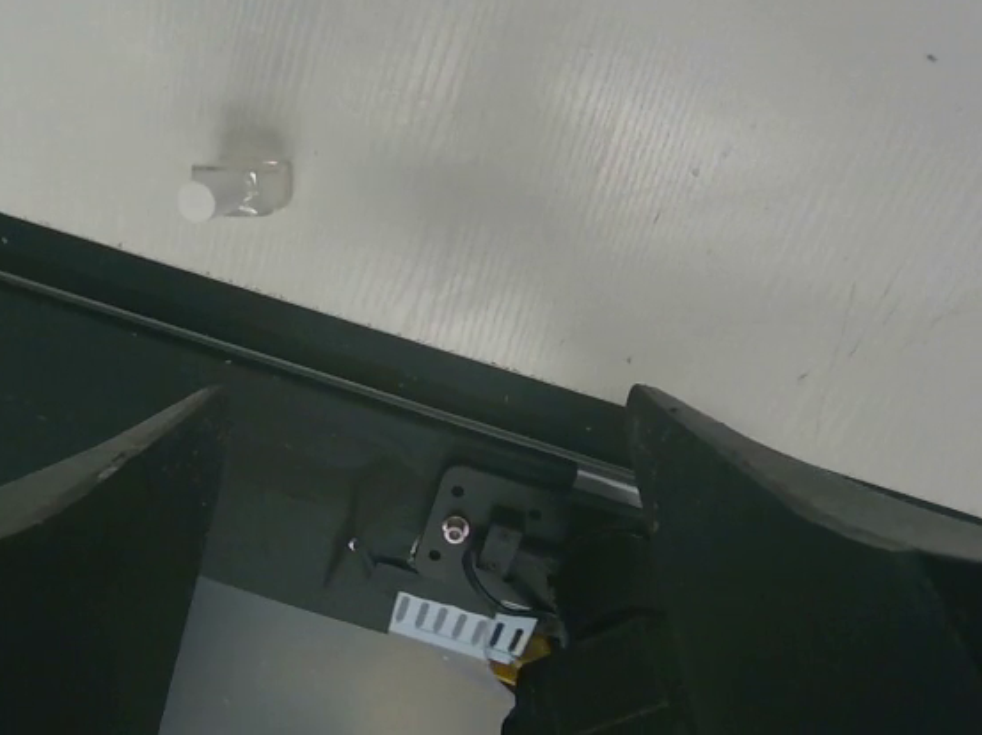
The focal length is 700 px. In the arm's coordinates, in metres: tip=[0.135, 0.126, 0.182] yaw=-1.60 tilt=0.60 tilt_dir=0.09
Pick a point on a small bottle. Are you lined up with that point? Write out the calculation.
Small bottle: pixel (249, 189)
Spot straight below the gripper: (461, 248)
Gap right in the image ≈ -0.082 m
Gap up in the image ≈ 0.032 m
Image right, in the arm's axes = (cos(yaw), sin(yaw)) = (cos(-1.60), sin(-1.60)) = (-0.029, -1.000)
Image up, in the arm's axes = (-sin(yaw), cos(yaw)) = (1.000, -0.029)
Move = gap right * image right + gap up * image up = -0.082 * (-0.029, -1.000) + 0.032 * (1.000, -0.029) = (0.034, 0.081) m
Goal = tip + move = (0.135, 0.126) + (0.034, 0.081) = (0.169, 0.207) m
Length of the move = sqrt(0.034^2 + 0.081^2) = 0.088 m
Lined up (within 0.02 m)? 0.088 >= 0.02, so no
